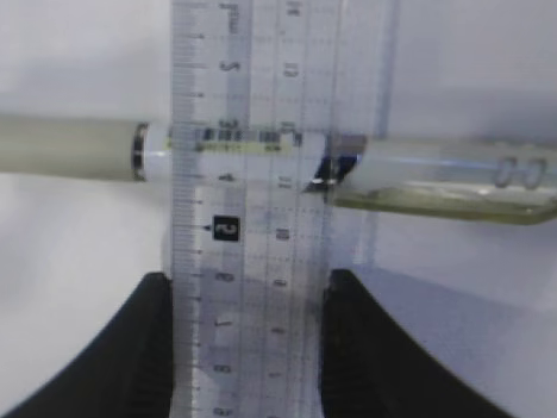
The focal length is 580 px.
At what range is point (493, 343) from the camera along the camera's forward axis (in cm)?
12.8

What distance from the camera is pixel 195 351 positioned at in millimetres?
129

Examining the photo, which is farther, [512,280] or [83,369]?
[512,280]

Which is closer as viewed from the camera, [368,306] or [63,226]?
[368,306]

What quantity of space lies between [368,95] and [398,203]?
0.83 inches

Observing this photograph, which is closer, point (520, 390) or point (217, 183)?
point (217, 183)

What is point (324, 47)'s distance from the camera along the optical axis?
4.28 inches

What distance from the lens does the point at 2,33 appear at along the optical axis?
11.0 centimetres

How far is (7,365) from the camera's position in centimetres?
13.7

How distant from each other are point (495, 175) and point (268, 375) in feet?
0.207

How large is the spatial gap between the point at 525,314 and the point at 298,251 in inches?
1.91

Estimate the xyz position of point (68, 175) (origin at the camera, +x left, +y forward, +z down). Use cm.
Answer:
(4.1, 11.1, -0.6)

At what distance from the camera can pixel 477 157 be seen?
0.106 metres

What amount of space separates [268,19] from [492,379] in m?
0.089

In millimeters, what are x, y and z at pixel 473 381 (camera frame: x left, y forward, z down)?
(-42, 132, 37)

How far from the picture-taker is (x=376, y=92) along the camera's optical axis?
0.111 m

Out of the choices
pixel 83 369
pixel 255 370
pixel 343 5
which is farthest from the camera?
pixel 255 370

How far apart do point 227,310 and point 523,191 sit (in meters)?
0.062

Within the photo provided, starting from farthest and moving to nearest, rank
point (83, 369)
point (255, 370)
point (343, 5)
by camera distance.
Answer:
1. point (255, 370)
2. point (343, 5)
3. point (83, 369)

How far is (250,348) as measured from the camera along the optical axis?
128 mm

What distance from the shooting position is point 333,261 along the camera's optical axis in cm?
12.4

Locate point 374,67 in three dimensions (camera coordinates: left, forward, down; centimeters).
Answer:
(-1.8, 11.0, -2.7)

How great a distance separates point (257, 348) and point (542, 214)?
2.46 inches
